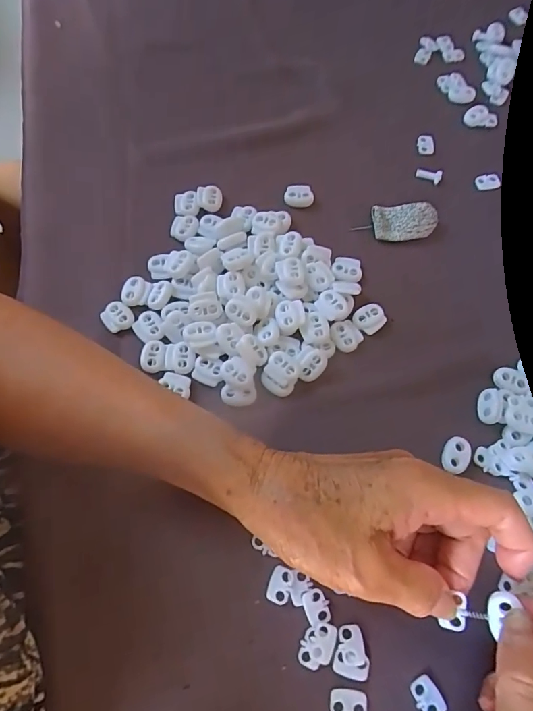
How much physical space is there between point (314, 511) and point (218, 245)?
19.7 cm

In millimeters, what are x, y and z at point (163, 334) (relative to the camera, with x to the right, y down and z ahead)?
(-69, -14, 298)

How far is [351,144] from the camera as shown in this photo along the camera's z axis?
38.7 centimetres

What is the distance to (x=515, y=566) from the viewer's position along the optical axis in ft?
0.678

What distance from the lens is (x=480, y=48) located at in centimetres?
40.7

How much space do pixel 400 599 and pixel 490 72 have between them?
42.9cm

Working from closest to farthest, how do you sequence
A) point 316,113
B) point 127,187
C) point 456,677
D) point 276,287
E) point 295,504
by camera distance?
1. point 295,504
2. point 456,677
3. point 276,287
4. point 316,113
5. point 127,187

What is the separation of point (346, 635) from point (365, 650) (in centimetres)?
1.2

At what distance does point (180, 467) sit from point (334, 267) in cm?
18.0

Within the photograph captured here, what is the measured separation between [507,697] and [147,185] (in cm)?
52.9

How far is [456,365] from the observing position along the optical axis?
294mm

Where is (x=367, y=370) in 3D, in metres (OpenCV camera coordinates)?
(0.066, 0.010, 0.292)

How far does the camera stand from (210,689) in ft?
0.757

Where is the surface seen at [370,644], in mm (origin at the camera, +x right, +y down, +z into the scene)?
(55, 154, 236)

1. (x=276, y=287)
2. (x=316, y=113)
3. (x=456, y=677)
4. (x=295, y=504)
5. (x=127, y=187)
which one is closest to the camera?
(x=295, y=504)

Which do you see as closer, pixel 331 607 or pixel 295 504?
pixel 295 504

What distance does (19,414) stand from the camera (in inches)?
9.05

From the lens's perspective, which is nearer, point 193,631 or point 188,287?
point 193,631

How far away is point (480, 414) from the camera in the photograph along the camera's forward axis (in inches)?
10.94

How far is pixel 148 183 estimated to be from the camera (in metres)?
0.511

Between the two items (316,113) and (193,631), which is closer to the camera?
(193,631)

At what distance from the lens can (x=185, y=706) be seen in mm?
227

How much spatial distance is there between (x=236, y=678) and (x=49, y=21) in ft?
1.809
